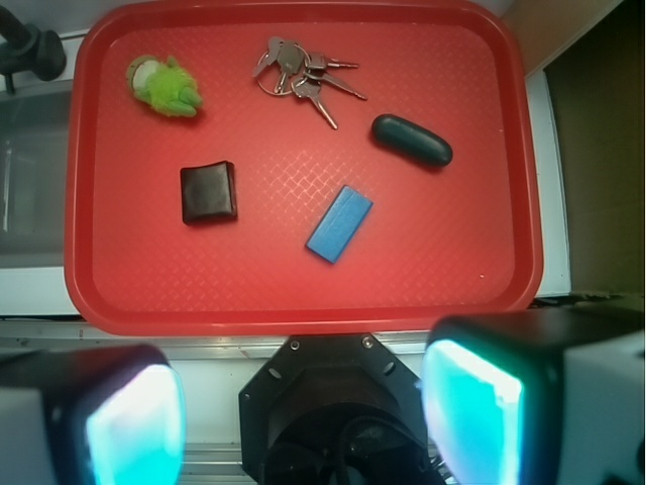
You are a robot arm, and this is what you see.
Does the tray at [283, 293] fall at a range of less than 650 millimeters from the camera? yes
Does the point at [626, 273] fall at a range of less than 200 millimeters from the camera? no
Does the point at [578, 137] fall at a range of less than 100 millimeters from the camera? no
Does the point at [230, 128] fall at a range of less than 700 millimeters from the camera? yes
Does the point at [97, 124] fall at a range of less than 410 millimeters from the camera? yes
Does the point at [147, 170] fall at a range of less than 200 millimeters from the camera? no
